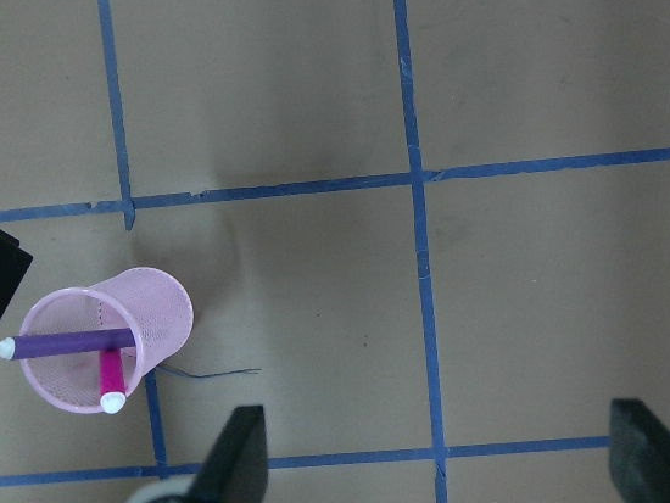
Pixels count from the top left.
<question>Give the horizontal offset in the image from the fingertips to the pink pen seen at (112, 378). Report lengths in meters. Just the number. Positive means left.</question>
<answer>+0.203</answer>
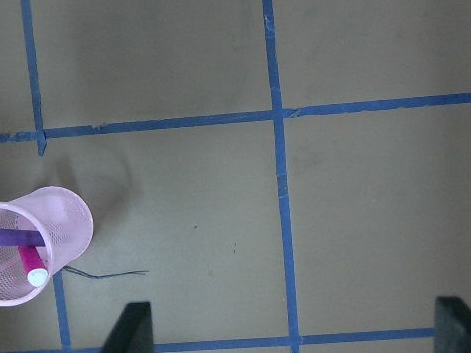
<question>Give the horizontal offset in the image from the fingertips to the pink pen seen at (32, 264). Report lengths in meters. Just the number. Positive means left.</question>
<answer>+0.202</answer>
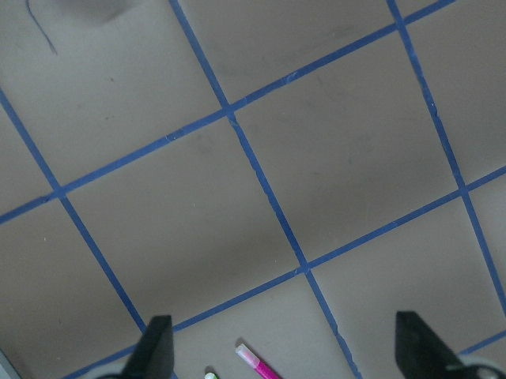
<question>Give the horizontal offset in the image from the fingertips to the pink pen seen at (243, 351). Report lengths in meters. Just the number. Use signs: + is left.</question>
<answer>+0.029</answer>
